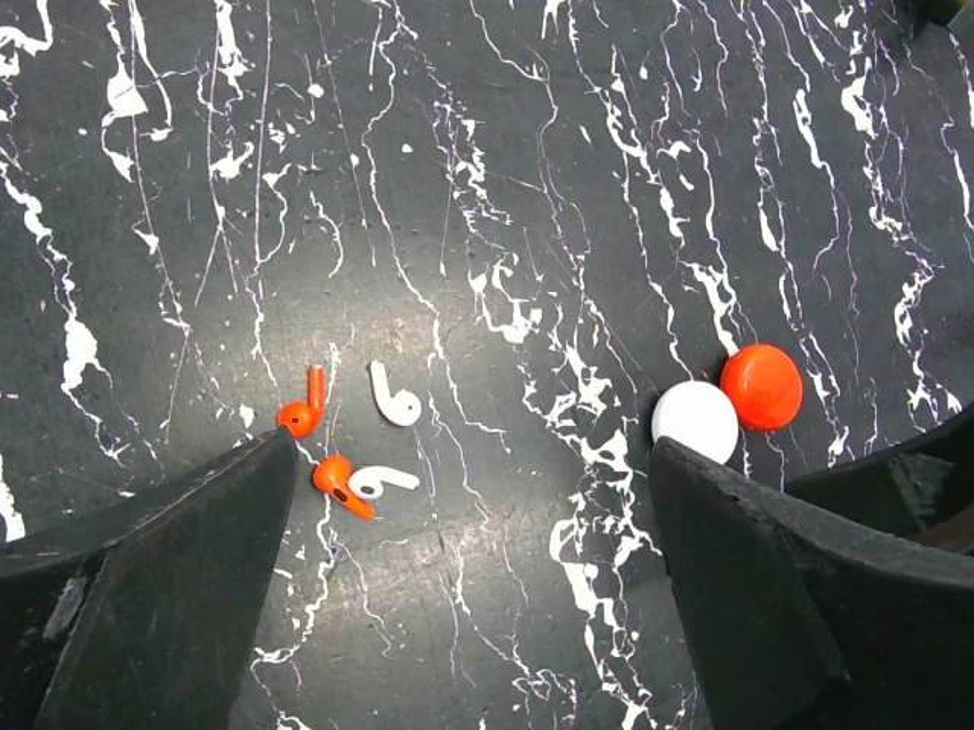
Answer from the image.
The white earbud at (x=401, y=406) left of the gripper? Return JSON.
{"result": true}
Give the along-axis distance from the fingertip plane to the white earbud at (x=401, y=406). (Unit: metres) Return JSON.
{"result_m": 0.081}
